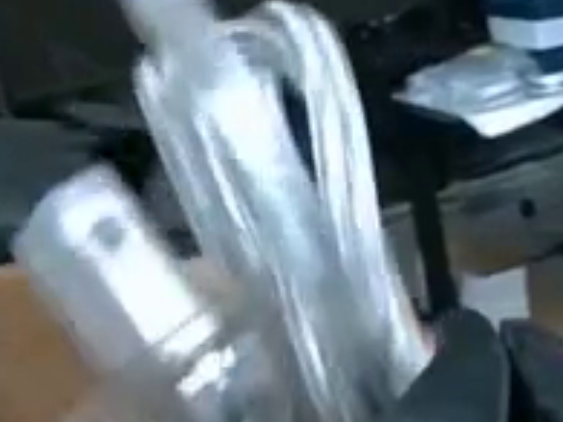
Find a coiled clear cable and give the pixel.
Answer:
(261,200)

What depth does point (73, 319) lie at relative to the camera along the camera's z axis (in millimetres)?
150

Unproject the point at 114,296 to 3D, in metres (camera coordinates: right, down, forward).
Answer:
(-0.024, 0.013, 0.146)

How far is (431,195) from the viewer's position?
2536 millimetres

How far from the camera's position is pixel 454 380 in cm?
8.5

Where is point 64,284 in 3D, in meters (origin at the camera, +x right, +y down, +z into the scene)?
(-0.033, 0.011, 0.151)

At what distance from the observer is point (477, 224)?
3.534 metres

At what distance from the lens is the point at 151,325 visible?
5.63 inches

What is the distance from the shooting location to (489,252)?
3.271 meters

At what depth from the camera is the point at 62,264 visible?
0.152 meters

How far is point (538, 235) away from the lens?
3320mm
